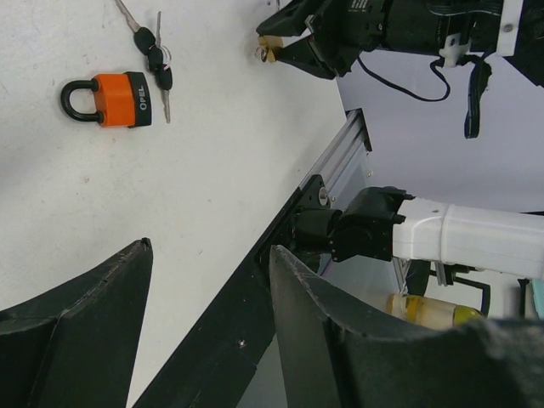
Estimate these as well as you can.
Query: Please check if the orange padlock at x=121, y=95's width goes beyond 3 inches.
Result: no
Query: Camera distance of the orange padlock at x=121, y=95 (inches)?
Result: 11.8
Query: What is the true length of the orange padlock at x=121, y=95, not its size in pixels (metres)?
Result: 0.071
